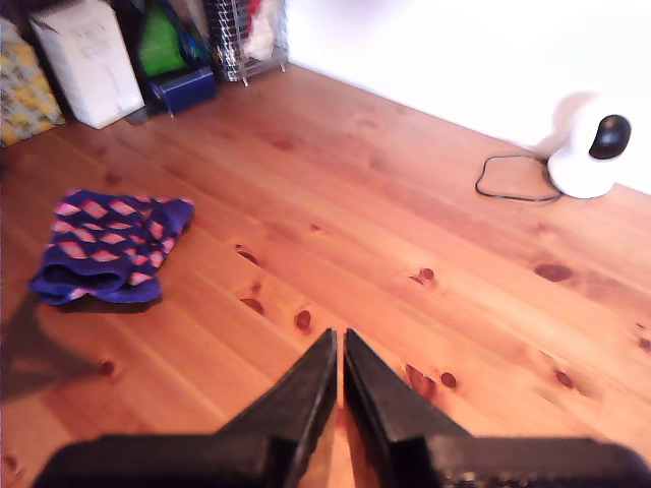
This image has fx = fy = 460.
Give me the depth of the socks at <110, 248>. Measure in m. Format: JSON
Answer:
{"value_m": 0.474}
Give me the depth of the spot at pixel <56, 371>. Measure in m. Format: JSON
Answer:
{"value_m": 0.424}
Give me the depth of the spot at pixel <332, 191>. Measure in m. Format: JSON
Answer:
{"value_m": 0.603}
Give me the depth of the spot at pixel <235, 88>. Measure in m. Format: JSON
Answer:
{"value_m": 0.801}
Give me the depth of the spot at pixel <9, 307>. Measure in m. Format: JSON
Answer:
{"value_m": 0.476}
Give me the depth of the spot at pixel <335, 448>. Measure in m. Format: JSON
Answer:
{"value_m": 0.376}
